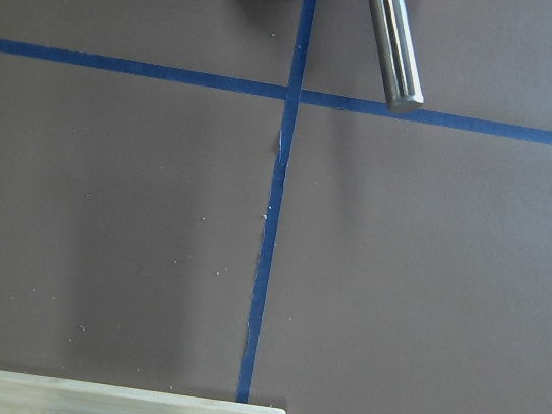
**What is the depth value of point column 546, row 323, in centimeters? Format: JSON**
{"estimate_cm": 37.6}

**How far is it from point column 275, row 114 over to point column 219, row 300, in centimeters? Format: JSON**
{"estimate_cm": 14.8}

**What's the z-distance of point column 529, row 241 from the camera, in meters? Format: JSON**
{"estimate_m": 0.373}

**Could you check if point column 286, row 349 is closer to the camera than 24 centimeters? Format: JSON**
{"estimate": false}

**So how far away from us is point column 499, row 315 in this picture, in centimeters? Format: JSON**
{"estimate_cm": 37.4}

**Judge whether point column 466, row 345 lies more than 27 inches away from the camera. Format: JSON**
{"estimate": false}

